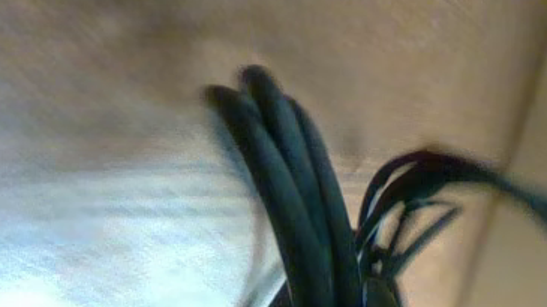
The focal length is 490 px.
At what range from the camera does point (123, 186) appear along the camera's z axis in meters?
0.206

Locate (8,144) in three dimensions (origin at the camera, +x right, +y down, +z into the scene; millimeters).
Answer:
(-83, -3, 167)

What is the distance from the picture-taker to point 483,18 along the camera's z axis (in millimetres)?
478

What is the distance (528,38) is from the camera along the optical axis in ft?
2.143

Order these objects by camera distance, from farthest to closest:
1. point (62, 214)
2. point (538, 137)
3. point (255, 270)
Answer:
point (538, 137)
point (255, 270)
point (62, 214)

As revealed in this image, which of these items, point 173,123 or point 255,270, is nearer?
point 173,123

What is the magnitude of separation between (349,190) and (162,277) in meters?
0.164

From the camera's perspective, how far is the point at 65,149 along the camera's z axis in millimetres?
182

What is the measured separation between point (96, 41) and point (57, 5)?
1.8 cm

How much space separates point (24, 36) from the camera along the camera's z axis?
0.159m

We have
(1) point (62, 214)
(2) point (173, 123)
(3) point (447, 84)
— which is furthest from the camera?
(3) point (447, 84)

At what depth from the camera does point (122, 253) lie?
21.7cm

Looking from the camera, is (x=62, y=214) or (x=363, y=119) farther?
(x=363, y=119)

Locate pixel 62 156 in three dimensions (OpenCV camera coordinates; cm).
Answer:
(-7.3, 0.1, 18.2)

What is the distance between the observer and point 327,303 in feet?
0.277

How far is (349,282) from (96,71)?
0.131 metres

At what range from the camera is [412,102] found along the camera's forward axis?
0.404m

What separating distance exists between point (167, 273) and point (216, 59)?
0.104 m

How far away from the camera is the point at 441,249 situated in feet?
2.132

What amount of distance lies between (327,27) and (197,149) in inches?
4.19

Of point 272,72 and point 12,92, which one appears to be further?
point 272,72

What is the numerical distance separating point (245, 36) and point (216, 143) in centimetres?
5.2

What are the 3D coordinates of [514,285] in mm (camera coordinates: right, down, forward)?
(459, 253, 882)
